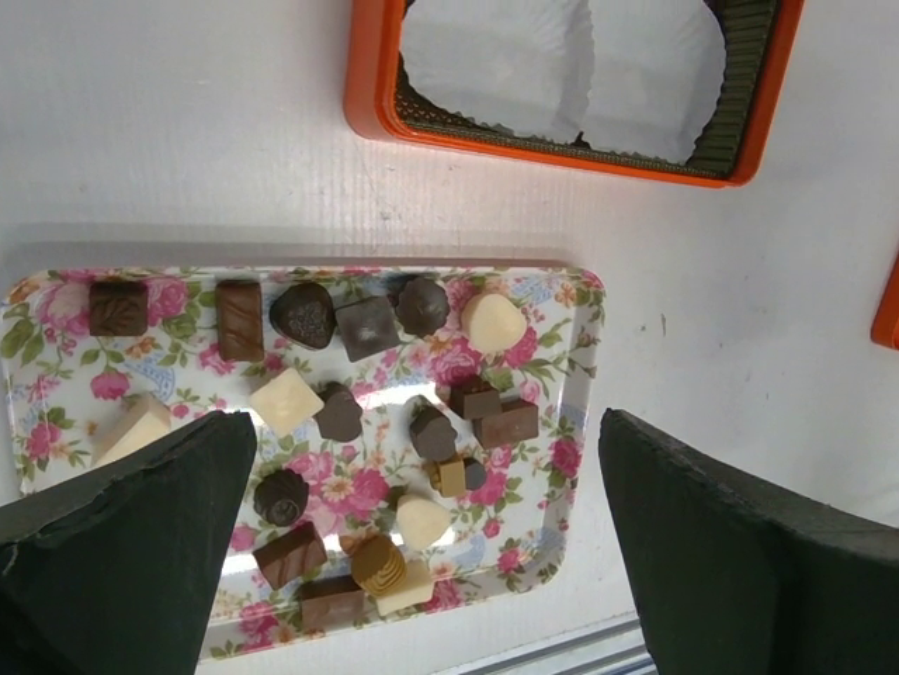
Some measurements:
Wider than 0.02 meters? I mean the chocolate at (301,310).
yes
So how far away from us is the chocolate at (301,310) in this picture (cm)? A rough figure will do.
28 centimeters
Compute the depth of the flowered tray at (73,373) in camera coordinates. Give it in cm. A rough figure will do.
27 centimeters
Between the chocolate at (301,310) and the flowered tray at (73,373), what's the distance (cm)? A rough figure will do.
10 centimeters
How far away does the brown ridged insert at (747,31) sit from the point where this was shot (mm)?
305 millimeters
